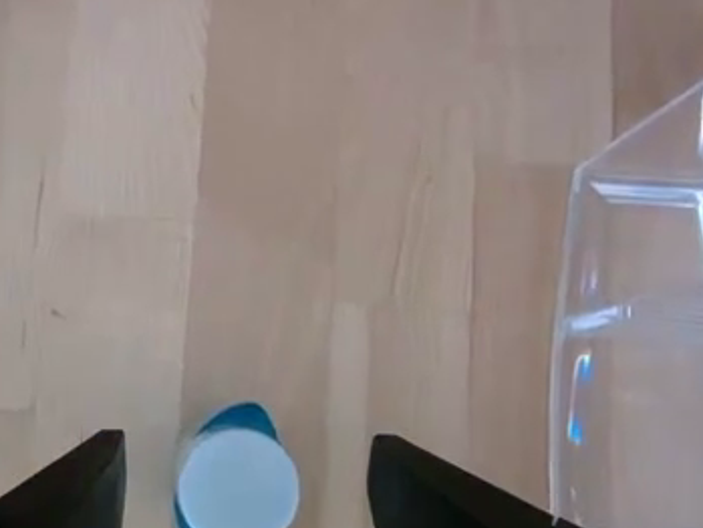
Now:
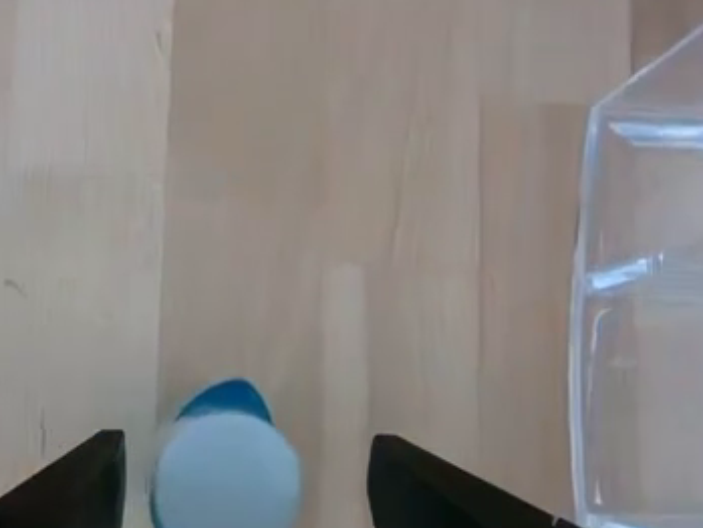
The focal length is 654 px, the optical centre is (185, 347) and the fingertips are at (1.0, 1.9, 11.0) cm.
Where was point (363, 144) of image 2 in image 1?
[369, 199]
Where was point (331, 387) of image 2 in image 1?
[334, 409]
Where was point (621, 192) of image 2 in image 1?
[599, 244]
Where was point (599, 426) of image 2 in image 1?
[575, 451]
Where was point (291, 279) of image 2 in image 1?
[301, 314]
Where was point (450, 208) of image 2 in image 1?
[445, 256]
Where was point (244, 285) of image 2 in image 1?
[260, 318]
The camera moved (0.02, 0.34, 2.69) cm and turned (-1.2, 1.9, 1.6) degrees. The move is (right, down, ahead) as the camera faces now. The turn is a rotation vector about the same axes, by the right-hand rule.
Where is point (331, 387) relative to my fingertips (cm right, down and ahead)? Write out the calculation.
Match in image 1: (334, 409)
Lens distortion: small
With the camera's turn undone = (334, 409) rotated by (1.2, -1.9, -1.6) degrees = (313, 391)
Disparity in x = 313 − 331 = -18 px
Pixels from centre = 313 − 185 = 128 px
Depth = (focal length × move right − pixels from centre × move ahead) / disparity = (654 × 0.02 − 128 × 2.69) / (-18) = (13.08 − 344.32) / (-18) = -331.24 / (-18) = 18.4 cm
Right of the camera = (x − centre x) × depth / focal length = (331 − 185) × 18.4 / 654 = 4.1 cm
Down from the camera = (y − centre y) × depth / focal length = (387 − 347) × 18.4 / 654 = 1.1 cm
Offset = (right, down, depth) − fingertips = (4.1, 1.1, 18.4) − (1.0, 1.9, 11.0) = (3.1, -0.8, 7.4) cm
Between the fingers? no
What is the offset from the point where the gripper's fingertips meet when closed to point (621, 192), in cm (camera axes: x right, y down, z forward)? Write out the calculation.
Match in image 1: (599, 244)
Lens distortion: small
With the camera's turn undone = (599, 244) rotated by (1.2, -1.9, -1.6) degrees = (568, 221)
Disparity in x = 568 − 621 = -53 px
Pixels from centre = 568 − 185 = 383 px
Depth = (focal length × move right − pixels from centre × move ahead) / disparity = (654 × 0.02 − 383 × 2.69) / (-53) = (13.08 − 1030.27) / (-53) = -1017.19 / (-53) = 19.2 cm
Right of the camera ≈ 13.0 cm
Down from the camera ≈ -4.6 cm
Offset = (right, down, depth) − fingertips = (13.0, -4.6, 19.2) − (1.0, 1.9, 11.0) = (12.0, -6.5, 8.2) cm
Between the fingers? no
